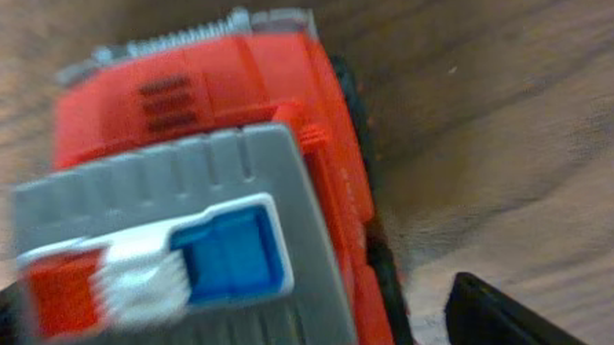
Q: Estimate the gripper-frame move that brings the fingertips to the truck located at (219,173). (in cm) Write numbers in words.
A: zero centimetres left, four centimetres up, two centimetres back
